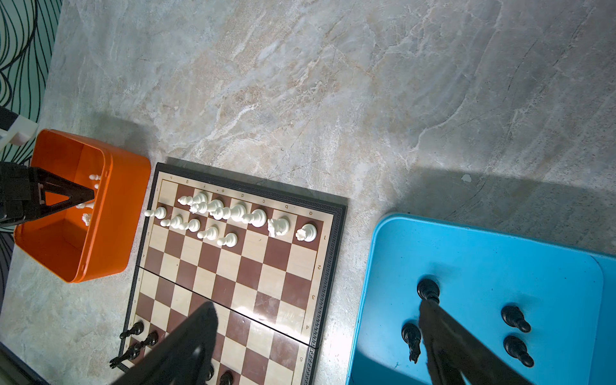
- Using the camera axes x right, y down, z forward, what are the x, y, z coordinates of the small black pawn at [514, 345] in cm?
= (17.0, 12.6, 18.6)
